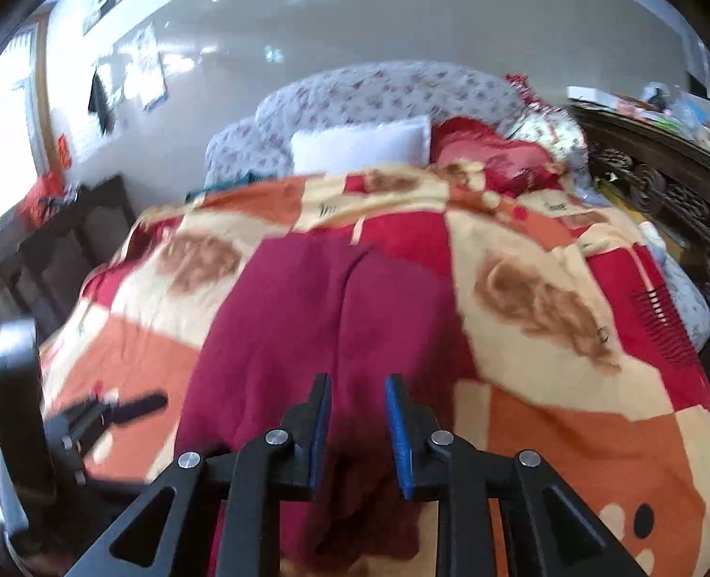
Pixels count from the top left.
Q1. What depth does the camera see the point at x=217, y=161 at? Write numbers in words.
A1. eighty-eight centimetres

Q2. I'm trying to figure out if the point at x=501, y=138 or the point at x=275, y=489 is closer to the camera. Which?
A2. the point at x=275, y=489

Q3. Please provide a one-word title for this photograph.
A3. Bedroom

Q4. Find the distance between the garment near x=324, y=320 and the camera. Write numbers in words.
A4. nineteen centimetres

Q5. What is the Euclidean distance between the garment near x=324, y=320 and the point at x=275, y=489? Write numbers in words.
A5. thirteen centimetres

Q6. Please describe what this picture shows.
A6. Two robotic gripper arms with blue-lined tips are positioned in front of a maroon piece of fabric lying on a bed with a colourful patterned cover.

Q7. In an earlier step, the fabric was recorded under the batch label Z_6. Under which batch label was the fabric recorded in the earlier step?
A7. Batch label Z_6

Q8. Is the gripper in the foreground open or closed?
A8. It is open.

